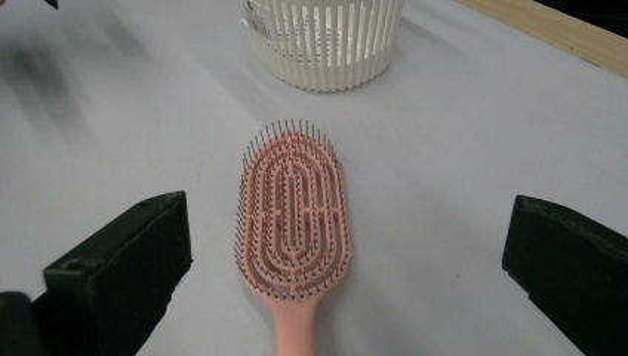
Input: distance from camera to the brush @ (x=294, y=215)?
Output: Its depth is about 21.4 cm.
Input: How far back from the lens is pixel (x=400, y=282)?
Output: About 19.8 cm.
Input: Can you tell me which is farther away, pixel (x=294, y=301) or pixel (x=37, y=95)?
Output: Pixel (x=37, y=95) lies farther out.
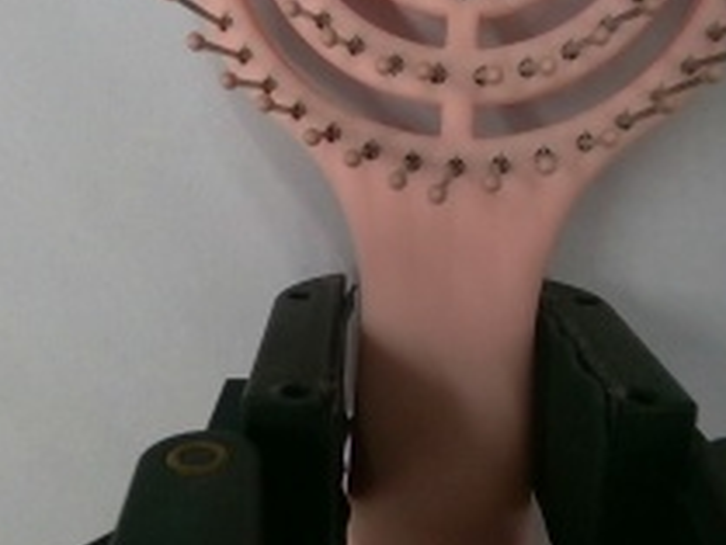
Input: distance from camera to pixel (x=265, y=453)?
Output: Its depth is about 6.8 cm.
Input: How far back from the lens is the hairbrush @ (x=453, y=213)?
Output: About 7.3 cm.
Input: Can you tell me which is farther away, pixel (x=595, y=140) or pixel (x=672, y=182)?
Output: Pixel (x=672, y=182) lies farther out.
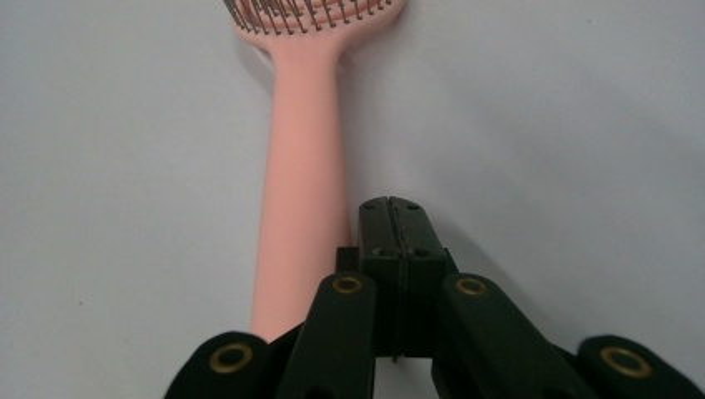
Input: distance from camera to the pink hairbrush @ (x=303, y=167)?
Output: Its depth is about 8.7 cm.
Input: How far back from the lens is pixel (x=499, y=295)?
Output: About 6.7 cm.
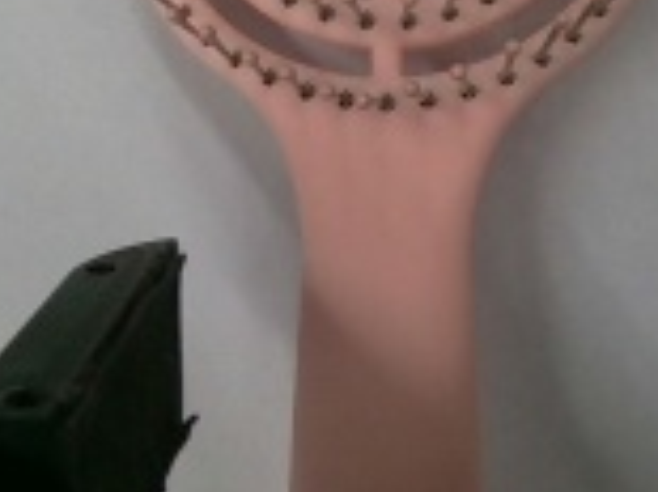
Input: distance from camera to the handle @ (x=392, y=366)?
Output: Its depth is about 10.8 cm.
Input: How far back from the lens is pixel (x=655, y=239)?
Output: About 12.7 cm.
